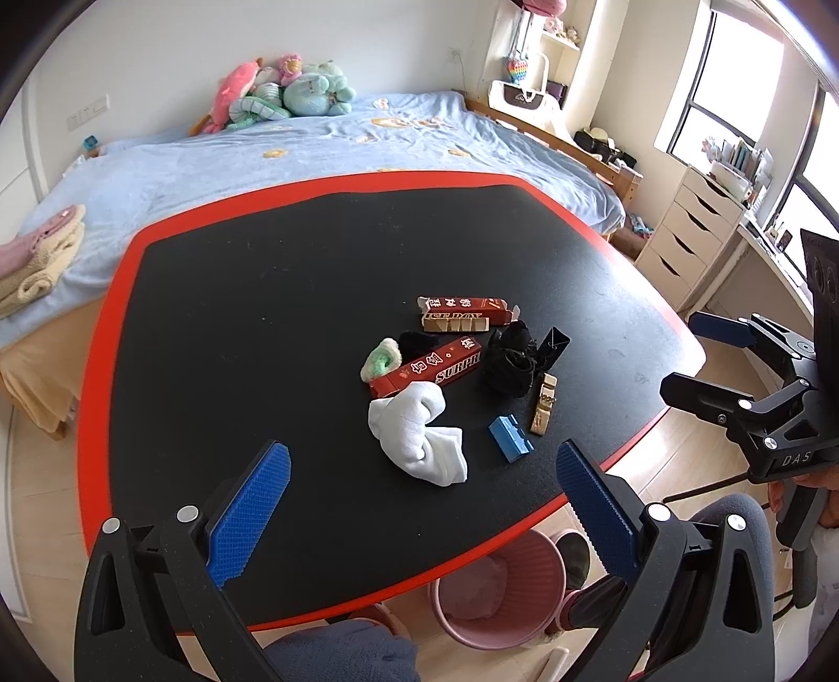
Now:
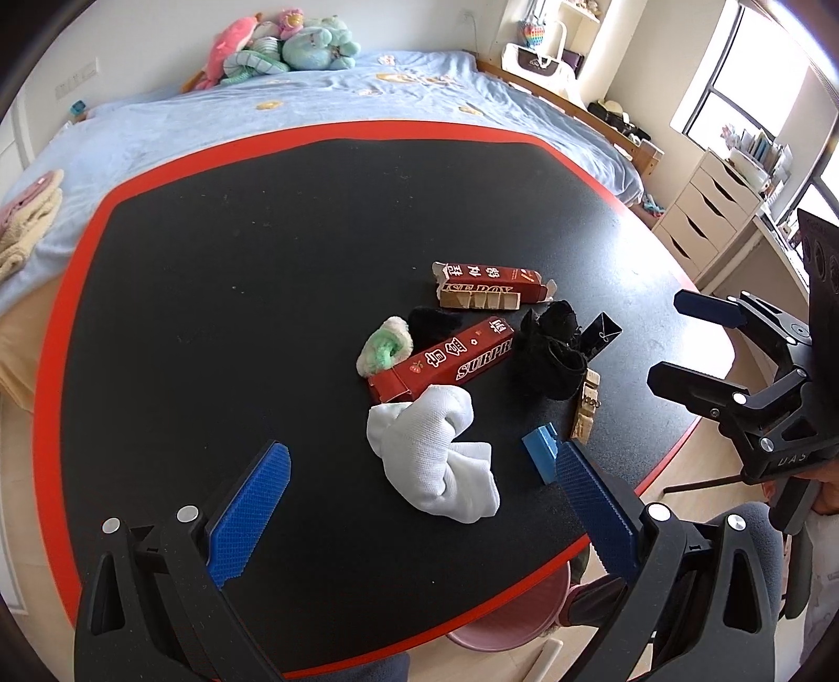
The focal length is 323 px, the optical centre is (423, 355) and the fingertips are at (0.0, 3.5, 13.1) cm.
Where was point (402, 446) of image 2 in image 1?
[391, 422]
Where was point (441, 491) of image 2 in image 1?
[421, 456]
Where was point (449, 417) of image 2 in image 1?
[424, 402]
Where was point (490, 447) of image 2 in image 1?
[461, 431]
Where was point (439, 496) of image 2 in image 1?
[419, 460]
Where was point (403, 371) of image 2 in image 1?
[394, 377]
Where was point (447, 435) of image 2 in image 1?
[423, 414]
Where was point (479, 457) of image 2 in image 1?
[451, 435]
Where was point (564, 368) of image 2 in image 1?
[518, 370]
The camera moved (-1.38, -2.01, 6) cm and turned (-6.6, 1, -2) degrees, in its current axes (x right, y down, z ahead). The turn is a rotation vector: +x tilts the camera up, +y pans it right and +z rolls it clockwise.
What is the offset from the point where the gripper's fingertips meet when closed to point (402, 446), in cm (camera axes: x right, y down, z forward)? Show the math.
In image 1: (391, 422)
Lens distortion: small
Without the rotation = (391, 422) rotated by (6.6, -1, 2) degrees = (384, 383)
Disparity in y = 383 - 446 = -63 px
Pixels from centre = 383 - 355 = 28 px
Depth = (focal length * move down - pixels from centre * move ahead) / disparity = (323 * (-2.01) - 28 * 6) / (-63) = (-649.23 - 168) / (-63) = -817.23 / (-63) = 13.0 cm
Right of the camera = (x - centre x) * depth / focal length = (402 - 423) * 13.0 / 323 = -0.8 cm
Down from the camera = (y - centre y) * depth / focal length = (446 - 355) * 13.0 / 323 = 3.7 cm
From the fingertips = (right, down, depth) - fingertips = (-0.8, 3.7, 13.0) - (0.0, 3.5, 13.1) = (-0.8, 0.2, -0.1) cm
Between the fingers? yes
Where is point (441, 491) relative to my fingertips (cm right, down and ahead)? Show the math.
In image 1: (421, 456)
Lens distortion: small
Without the rotation = (421, 456) rotated by (6.6, -1, 2) degrees = (413, 416)
Disparity in y = 416 - 491 = -75 px
Pixels from centre = 416 - 355 = 61 px
Depth = (focal length * move down - pixels from centre * move ahead) / disparity = (323 * (-2.01) - 61 * 6) / (-75) = (-649.23 - 366) / (-75) = -1015.23 / (-75) = 13.5 cm
Right of the camera ≈ 0.8 cm
Down from the camera ≈ 6.1 cm
From the fingertips = (right, down, depth) - fingertips = (0.8, 6.1, 13.5) - (0.0, 3.5, 13.1) = (0.8, 2.6, 0.4) cm
Between the fingers? no
